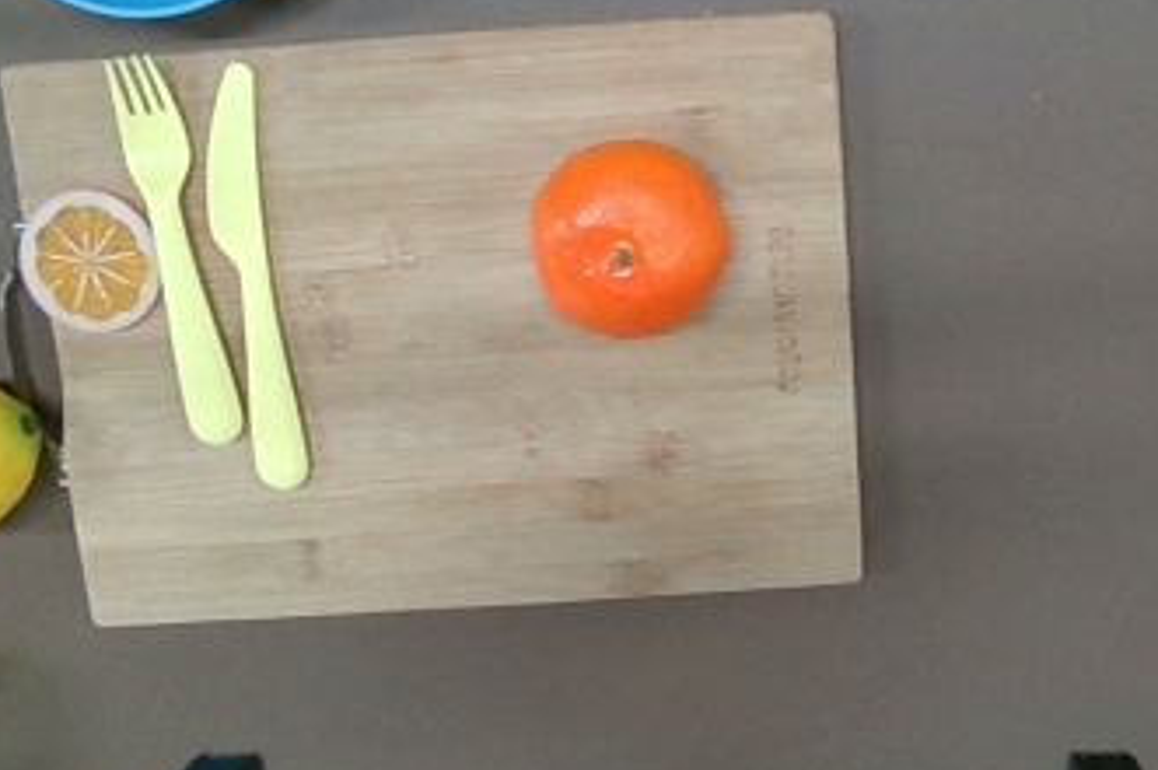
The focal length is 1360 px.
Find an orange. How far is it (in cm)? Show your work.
Pixel: (631, 229)
Opposite edges: (533, 239), (729, 239)
Size in pixels = 729 - 533 = 196 px
Real size: about 7.2 cm
Distance = focal length * real size / size in pixels = 1360 * 7.2 / 196 = 50.0 cm
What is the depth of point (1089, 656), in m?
0.595
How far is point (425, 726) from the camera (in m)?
0.598
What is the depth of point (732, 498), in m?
0.567
